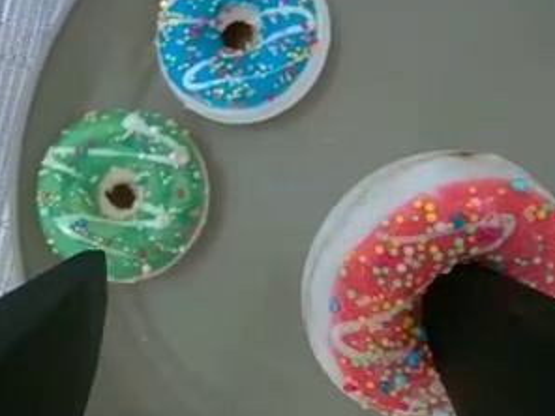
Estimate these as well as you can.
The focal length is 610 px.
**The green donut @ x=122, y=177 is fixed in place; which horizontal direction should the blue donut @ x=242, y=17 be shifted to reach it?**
left

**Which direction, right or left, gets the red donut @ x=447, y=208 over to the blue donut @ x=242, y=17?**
left

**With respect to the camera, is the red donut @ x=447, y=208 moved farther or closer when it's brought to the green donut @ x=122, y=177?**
farther

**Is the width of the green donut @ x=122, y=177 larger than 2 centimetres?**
yes

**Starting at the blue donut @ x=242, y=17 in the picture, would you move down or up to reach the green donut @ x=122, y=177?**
down

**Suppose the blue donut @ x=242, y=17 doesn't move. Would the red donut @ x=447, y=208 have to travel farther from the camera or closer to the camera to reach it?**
farther

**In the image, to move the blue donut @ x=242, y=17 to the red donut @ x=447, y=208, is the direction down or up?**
down

